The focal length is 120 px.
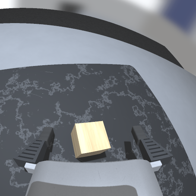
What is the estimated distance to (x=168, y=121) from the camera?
0.778 ft

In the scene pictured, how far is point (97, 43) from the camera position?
0.34 meters

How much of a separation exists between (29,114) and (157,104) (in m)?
0.26

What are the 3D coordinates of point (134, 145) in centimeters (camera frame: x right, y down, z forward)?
(5.8, 7.5, 17.4)

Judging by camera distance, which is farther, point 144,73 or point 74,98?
point 144,73

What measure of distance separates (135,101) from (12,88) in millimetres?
230

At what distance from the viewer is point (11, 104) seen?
0.469 ft

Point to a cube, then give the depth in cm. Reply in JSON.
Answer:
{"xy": [89, 139], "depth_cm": 12.2}

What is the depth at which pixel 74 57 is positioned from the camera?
258 millimetres

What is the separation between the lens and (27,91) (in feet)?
0.55

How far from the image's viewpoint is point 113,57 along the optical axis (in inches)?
12.57

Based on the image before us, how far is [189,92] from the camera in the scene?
1.317 ft

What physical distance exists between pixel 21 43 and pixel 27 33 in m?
0.07

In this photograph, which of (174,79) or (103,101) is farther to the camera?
(174,79)

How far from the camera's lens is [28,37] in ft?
0.84

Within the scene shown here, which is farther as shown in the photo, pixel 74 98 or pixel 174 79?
pixel 174 79

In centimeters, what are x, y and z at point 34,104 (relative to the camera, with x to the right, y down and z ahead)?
(-9.4, 1.0, 15.8)

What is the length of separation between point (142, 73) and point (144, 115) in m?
0.15
